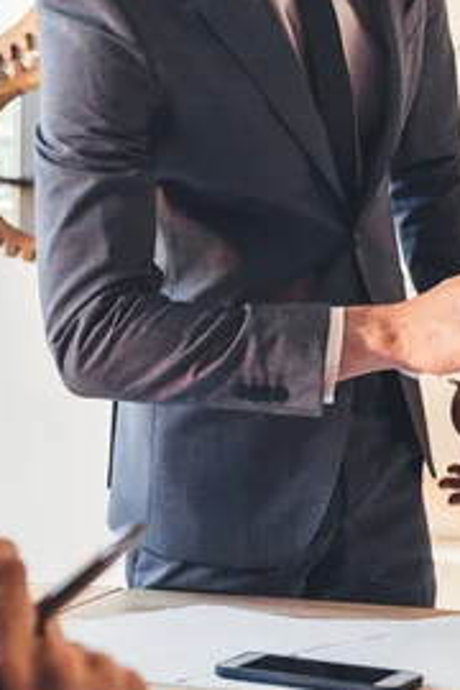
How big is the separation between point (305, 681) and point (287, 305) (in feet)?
1.75

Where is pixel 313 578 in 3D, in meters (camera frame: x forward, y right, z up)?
(1.73, 0.08, -0.24)

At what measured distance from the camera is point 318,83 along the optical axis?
1.82m

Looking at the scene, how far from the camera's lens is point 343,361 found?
164 cm

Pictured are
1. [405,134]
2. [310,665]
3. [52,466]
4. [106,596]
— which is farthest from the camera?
[52,466]

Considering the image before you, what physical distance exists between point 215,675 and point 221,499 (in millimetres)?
447

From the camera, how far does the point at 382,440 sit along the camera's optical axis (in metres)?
1.78

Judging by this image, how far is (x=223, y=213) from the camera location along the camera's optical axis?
1.77 metres

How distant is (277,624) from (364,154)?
0.63m

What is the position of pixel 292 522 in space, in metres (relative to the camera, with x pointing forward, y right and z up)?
(1.69, 0.06, -0.18)

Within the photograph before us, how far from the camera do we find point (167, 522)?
1.71 m

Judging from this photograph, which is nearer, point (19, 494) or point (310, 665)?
point (310, 665)

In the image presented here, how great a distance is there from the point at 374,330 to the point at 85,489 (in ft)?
7.75

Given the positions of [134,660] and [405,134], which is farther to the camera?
[405,134]

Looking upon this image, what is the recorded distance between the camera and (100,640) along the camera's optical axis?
54.8 inches

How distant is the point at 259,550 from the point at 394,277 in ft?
1.22

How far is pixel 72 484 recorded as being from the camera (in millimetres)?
3922

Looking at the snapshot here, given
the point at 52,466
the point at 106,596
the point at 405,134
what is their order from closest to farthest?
the point at 106,596, the point at 405,134, the point at 52,466

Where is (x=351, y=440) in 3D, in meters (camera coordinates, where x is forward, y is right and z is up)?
(1.74, 0.13, -0.10)

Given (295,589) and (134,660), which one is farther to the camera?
(295,589)

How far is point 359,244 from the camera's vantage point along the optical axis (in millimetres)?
1774

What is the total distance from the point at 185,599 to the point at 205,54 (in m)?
0.58

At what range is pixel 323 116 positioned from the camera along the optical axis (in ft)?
5.93
